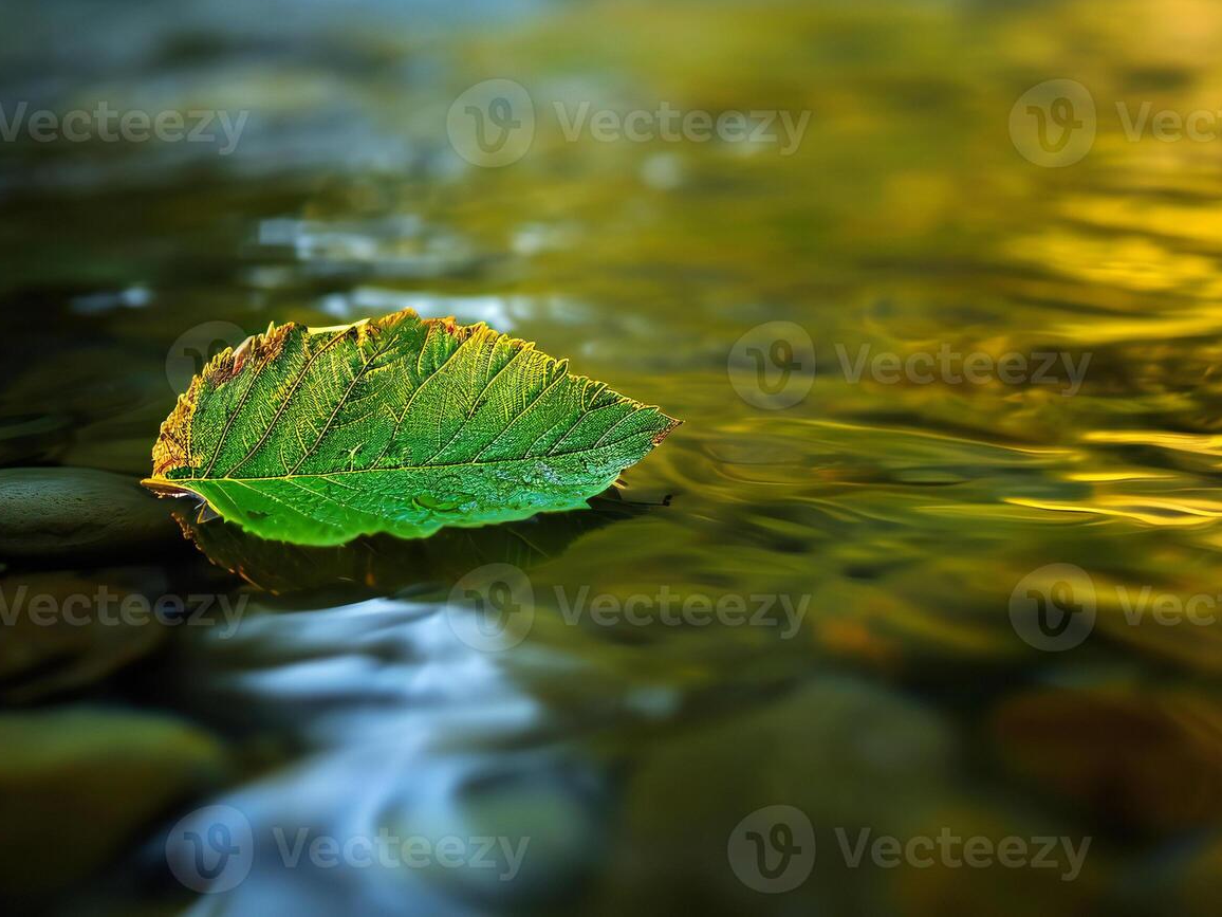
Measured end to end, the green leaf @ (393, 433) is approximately 7.2 cm.
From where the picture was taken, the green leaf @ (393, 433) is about 26.4 cm away.
